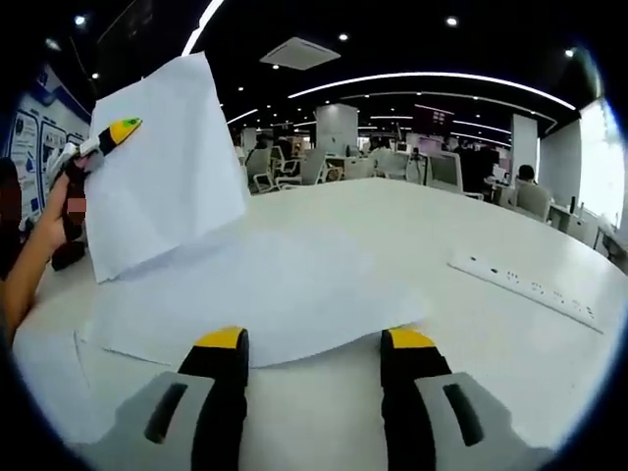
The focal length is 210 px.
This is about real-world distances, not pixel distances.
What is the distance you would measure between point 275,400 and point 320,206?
0.361 m

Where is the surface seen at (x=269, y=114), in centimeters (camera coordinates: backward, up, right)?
(-468.1, 329.3, -119.1)

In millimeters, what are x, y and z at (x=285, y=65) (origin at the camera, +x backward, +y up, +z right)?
(-2577, 2955, -498)

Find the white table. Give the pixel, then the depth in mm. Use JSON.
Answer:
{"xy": [471, 324], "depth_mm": 114}

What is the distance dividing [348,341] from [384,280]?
0.078 m

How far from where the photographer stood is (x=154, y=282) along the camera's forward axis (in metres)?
0.162

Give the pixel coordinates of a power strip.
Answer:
[525, 287]

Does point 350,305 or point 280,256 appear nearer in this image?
point 350,305

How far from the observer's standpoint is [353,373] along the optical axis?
0.095 meters

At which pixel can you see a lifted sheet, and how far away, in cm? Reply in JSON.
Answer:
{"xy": [162, 167], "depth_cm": 17.2}

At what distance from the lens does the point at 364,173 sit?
10.809ft

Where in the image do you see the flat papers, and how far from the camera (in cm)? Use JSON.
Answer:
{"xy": [265, 294], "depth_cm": 16.1}

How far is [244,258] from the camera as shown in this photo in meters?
0.214

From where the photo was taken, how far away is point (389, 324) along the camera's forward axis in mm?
129

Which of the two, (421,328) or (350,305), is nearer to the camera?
(421,328)

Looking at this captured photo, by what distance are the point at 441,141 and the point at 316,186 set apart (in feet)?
8.704

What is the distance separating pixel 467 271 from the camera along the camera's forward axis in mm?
180

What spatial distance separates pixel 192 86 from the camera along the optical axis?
0.583ft

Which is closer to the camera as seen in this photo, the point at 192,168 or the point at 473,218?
the point at 192,168

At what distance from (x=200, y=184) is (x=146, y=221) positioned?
0.239ft

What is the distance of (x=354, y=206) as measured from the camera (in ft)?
1.335
